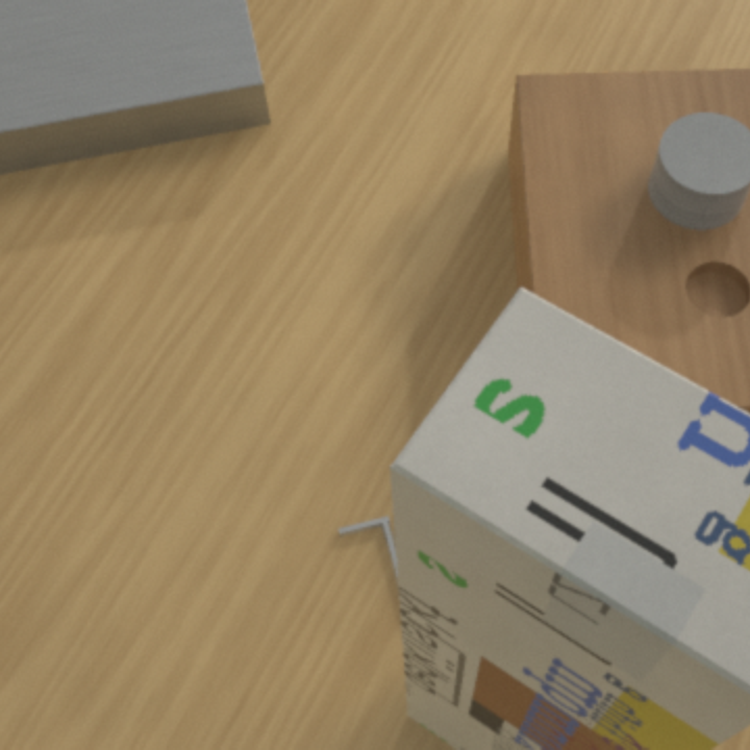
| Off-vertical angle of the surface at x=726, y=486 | 90° |
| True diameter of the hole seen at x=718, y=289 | 0.021m |
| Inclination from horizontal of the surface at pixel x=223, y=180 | 0° |
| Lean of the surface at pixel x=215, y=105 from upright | 0° |
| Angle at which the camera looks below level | 64° |
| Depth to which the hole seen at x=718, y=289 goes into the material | 0.007m |
